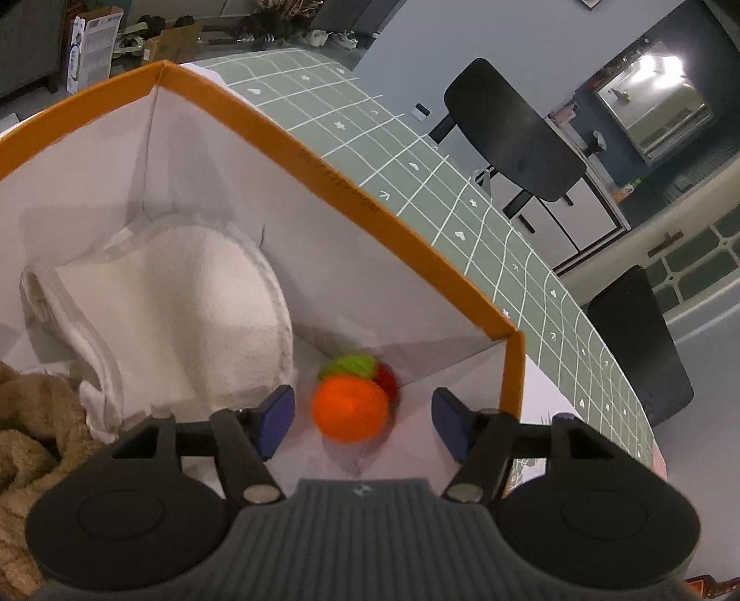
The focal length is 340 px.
distant one of the white fluffy cushion @ x=185, y=319, the green gridded tablecloth @ x=416, y=152:
green gridded tablecloth
distant one of the orange crochet ball @ x=350, y=407, pixel x=630, y=239:
pixel x=630, y=239
distant one of the orange-rimmed white box @ x=351, y=193, pixel x=314, y=15:
pixel x=314, y=15
distant one of pixel x=261, y=205, pixel x=634, y=398:
pixel x=634, y=398
distant one of pixel x=516, y=116, pixel x=163, y=326:
pixel x=516, y=116
pixel x=319, y=245 z distance from camera (centimetres):
15
3D dist the white fluffy cushion @ x=185, y=319 to the orange crochet ball @ x=350, y=407 (centimetres):
9
d(the green gridded tablecloth @ x=416, y=152, pixel x=163, y=326) (centimetres):
39
